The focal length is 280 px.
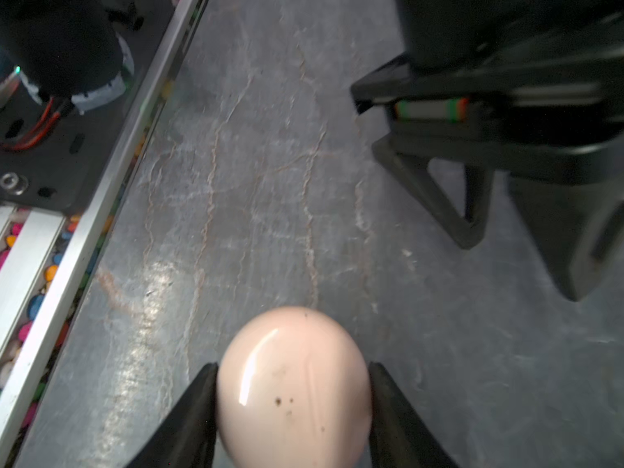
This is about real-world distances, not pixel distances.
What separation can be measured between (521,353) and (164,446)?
0.695ft

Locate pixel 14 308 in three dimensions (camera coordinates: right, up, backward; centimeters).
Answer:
(-16.6, -3.9, -14.0)

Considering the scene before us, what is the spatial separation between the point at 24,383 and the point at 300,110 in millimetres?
232

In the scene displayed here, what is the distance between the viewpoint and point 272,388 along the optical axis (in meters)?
0.077

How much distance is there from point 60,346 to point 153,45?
20.6 centimetres

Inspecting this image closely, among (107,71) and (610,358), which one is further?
(610,358)

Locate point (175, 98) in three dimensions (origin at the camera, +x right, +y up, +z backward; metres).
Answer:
(-0.106, 0.097, -0.201)

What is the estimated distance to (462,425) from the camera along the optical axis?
16.9 cm

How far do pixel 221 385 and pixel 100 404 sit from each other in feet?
0.344

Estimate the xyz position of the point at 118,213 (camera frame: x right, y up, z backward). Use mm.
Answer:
(-124, 13, -166)

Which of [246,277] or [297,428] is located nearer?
[297,428]

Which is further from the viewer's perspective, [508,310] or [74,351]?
[508,310]

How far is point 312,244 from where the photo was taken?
185 mm

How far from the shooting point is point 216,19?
0.768ft

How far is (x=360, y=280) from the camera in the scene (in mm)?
184

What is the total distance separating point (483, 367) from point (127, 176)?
0.254 meters

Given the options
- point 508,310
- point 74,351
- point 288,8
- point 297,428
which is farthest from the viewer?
point 288,8

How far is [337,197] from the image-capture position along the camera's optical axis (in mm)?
201

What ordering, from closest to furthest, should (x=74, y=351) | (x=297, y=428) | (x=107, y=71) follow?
1. (x=297, y=428)
2. (x=74, y=351)
3. (x=107, y=71)

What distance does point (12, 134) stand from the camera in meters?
0.159

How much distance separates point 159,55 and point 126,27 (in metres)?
0.036

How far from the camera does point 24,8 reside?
12.4 centimetres

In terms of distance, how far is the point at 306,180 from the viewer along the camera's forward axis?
0.656 ft
